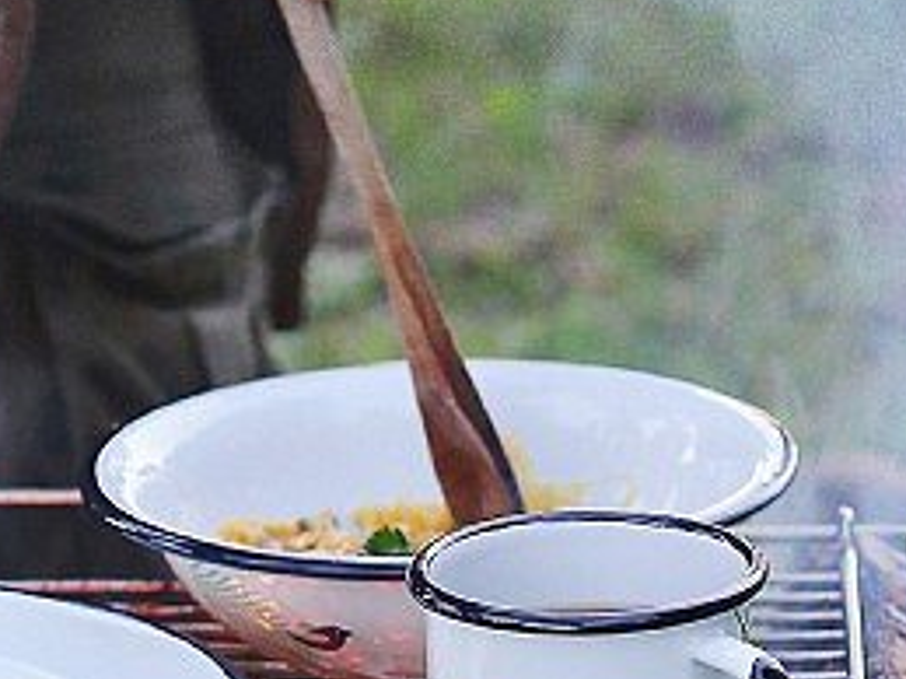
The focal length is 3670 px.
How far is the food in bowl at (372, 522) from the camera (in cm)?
234.6
